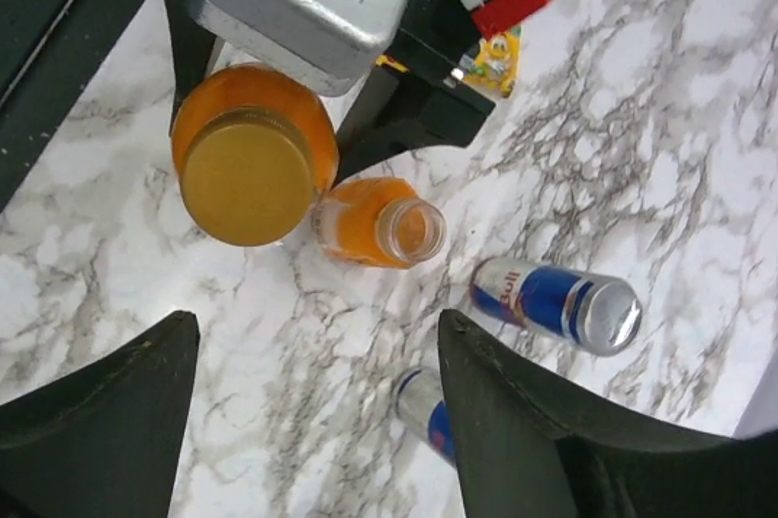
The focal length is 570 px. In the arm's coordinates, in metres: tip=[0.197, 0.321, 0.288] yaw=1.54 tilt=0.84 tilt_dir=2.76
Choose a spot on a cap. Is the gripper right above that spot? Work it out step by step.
Cap: pixel (246, 170)
Where the gripper would land: (195, 243)
Offset right in the image ≈ -0.011 m, after correcting for the viewing angle (in raw pixels, the point is right of the landing spot)
Offset up in the image ≈ 0.041 m
Image right, in the arm's axes = (cos(yaw), sin(yaw)) = (cos(1.54), sin(1.54)) = (0.031, 1.000)
Image up, in the arm's axes = (-sin(yaw), cos(yaw)) = (-1.000, 0.031)
Move = offset right × image right + offset up × image up = -0.011 × (0.031, 1.000) + 0.041 × (-1.000, 0.031) = (-0.041, -0.010) m
Goal = tip + move = (0.197, 0.321) + (-0.041, -0.010) = (0.156, 0.311) m
Length of the move = √((-0.041)² + (-0.010)²) = 0.042 m
Lined up (within 0.02 m)? 0.042 ≥ 0.02, so no
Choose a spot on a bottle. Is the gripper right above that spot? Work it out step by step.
Bottle: pixel (369, 221)
Where the gripper would land: (195, 243)
Offset right in the image ≈ 0.095 m
Offset up in the image ≈ 0.017 m
Image right, in the arm's axes = (cos(yaw), sin(yaw)) = (cos(1.54), sin(1.54)) = (0.031, 1.000)
Image up, in the arm's axes = (-sin(yaw), cos(yaw)) = (-1.000, 0.031)
Move = offset right × image right + offset up × image up = 0.095 × (0.031, 1.000) + 0.017 × (-1.000, 0.031) = (-0.014, 0.096) m
Goal = tip + move = (0.197, 0.321) + (-0.014, 0.096) = (0.183, 0.417) m
Length of the move = √((-0.014)² + 0.096²) = 0.097 m
Lined up (within 0.02 m)? 0.097 ≥ 0.02, so no
